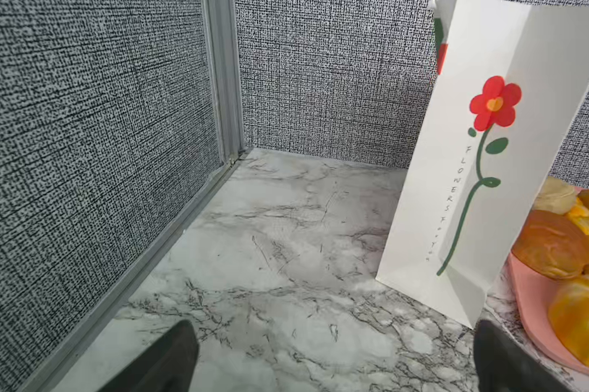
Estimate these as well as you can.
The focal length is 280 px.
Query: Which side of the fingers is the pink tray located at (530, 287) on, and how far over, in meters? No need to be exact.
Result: right by 0.24m
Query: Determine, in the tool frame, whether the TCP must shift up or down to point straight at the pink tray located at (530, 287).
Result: down
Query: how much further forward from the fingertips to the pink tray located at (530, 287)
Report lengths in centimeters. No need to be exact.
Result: about 18cm
